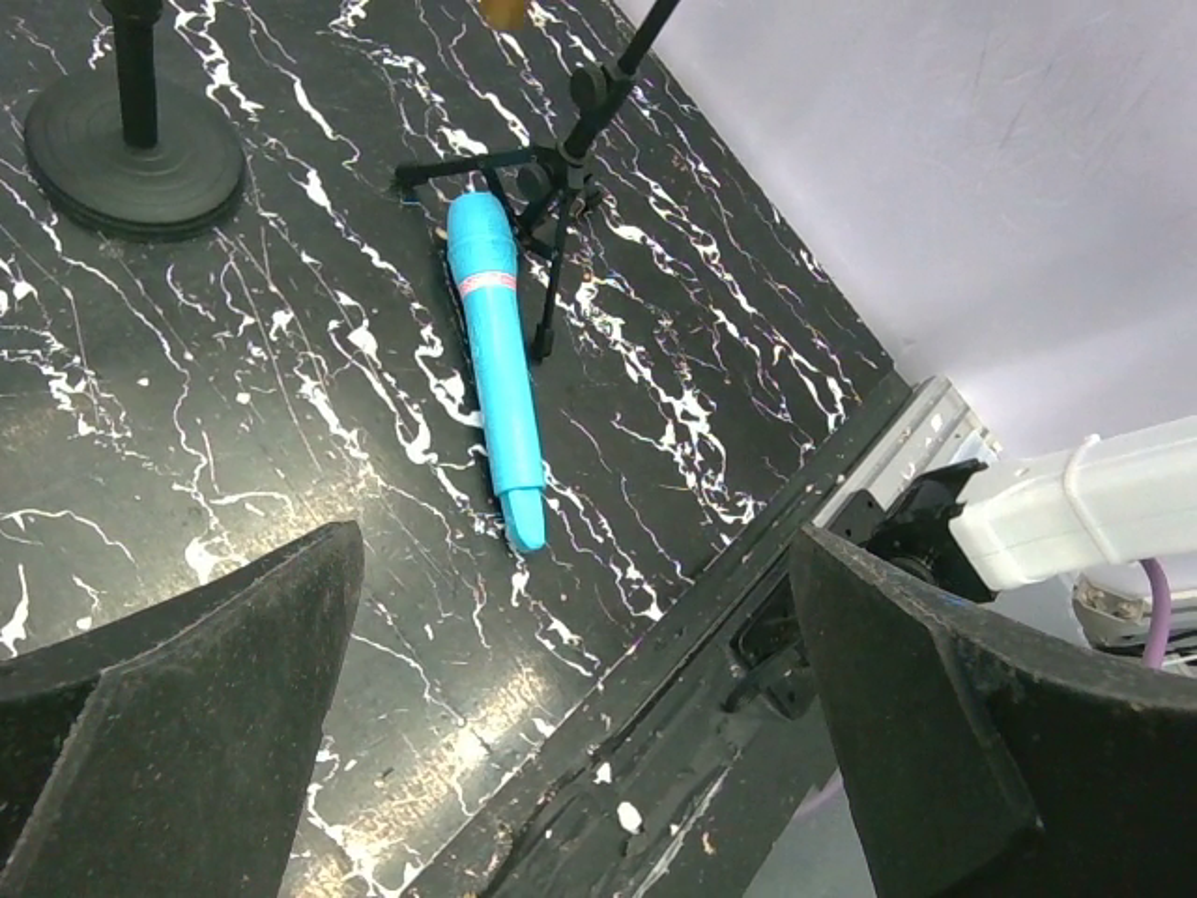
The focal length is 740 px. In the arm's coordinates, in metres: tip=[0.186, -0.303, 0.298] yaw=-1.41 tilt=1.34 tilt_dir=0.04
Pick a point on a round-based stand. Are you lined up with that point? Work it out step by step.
Round-based stand: at (169, 191)
Where the gripper would land if lowered vertically: (324, 694)
Gap right in the image ≈ -0.131 m
Gap up in the image ≈ 0.261 m
Image right, in the arm's axes = (cos(yaw), sin(yaw)) = (cos(-1.41), sin(-1.41)) = (0.160, -0.987)
Image up, in the arm's axes = (-sin(yaw), cos(yaw)) = (0.987, 0.160)
Move = gap right × image right + gap up × image up = -0.131 × (0.160, -0.987) + 0.261 × (0.987, 0.160) = (0.237, 0.171) m
Goal = tip + move = (0.186, -0.303) + (0.237, 0.171) = (0.423, -0.132) m
Distance to move = √(0.237² + 0.171²) = 0.292 m
Lined up (within 0.02 m)? 0.292 ≥ 0.02, so no
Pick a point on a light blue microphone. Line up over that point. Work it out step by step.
Light blue microphone: at (483, 262)
Where the gripper would land if lowered vertically: (324, 694)
Gap right in the image ≈ 0.049 m
Gap up in the image ≈ 0.261 m
Image right, in the arm's axes = (cos(yaw), sin(yaw)) = (cos(-1.41), sin(-1.41)) = (0.160, -0.987)
Image up, in the arm's axes = (-sin(yaw), cos(yaw)) = (0.987, 0.160)
Move = gap right × image right + gap up × image up = 0.049 × (0.160, -0.987) + 0.261 × (0.987, 0.160) = (0.265, -0.007) m
Goal = tip + move = (0.186, -0.303) + (0.265, -0.007) = (0.451, -0.310) m
Distance to move = √(0.265² + (-0.007)²) = 0.265 m
Lined up before the move (within 0.02 m)? 0.265 ≥ 0.02, so no
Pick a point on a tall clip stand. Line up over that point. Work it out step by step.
Tall clip stand: at (554, 178)
Where the gripper would land if lowered vertically: (324, 694)
Gap right in the image ≈ 0.074 m
Gap up in the image ≈ 0.301 m
Image right, in the arm's axes = (cos(yaw), sin(yaw)) = (cos(-1.41), sin(-1.41)) = (0.160, -0.987)
Image up, in the arm's axes = (-sin(yaw), cos(yaw)) = (0.987, 0.160)
Move = gap right × image right + gap up × image up = 0.074 × (0.160, -0.987) + 0.301 × (0.987, 0.160) = (0.309, -0.025) m
Goal = tip + move = (0.186, -0.303) + (0.309, -0.025) = (0.495, -0.328) m
Distance to move = √(0.309² + (-0.025)²) = 0.310 m
Lined up before the move (within 0.02 m)? 0.310 ≥ 0.02, so no
